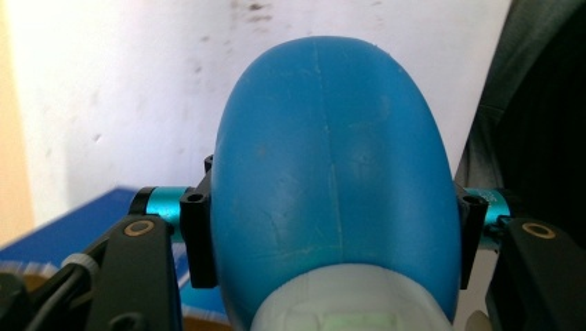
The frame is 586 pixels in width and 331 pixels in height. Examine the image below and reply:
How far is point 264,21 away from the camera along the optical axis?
29.8 cm

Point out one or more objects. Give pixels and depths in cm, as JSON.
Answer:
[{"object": "blue box", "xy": [83, 221], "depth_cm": 28.2}]

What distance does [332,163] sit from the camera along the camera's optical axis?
2.81 inches

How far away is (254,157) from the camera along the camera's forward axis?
0.244 ft

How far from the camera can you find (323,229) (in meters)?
0.07

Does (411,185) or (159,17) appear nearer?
(411,185)

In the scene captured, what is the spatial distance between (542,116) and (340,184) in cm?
41.0

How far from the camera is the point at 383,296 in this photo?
0.06 m

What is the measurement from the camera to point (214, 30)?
0.30m

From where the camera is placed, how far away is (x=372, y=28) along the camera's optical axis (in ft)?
0.96

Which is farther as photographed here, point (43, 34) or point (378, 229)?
point (43, 34)

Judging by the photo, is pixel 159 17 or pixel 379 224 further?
pixel 159 17

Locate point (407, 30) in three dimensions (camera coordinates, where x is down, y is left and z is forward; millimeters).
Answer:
(-132, -111, 292)

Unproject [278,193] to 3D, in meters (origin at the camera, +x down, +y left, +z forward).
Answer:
(0.007, 0.003, 0.071)

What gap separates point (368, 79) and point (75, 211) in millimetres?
326

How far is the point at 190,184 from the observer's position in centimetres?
35.5

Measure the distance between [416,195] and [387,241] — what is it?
13 mm

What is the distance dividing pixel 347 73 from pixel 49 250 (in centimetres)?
27.6
